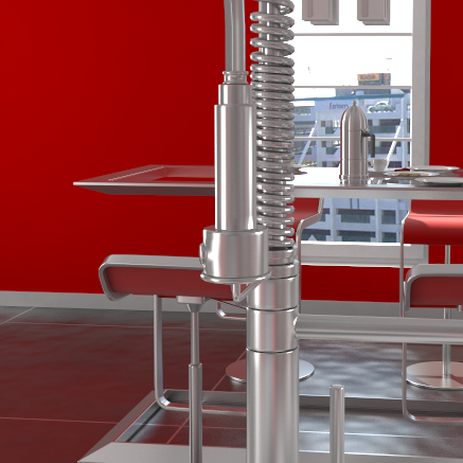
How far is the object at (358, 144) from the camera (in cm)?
351.1
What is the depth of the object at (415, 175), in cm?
348.4
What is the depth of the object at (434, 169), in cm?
376.5
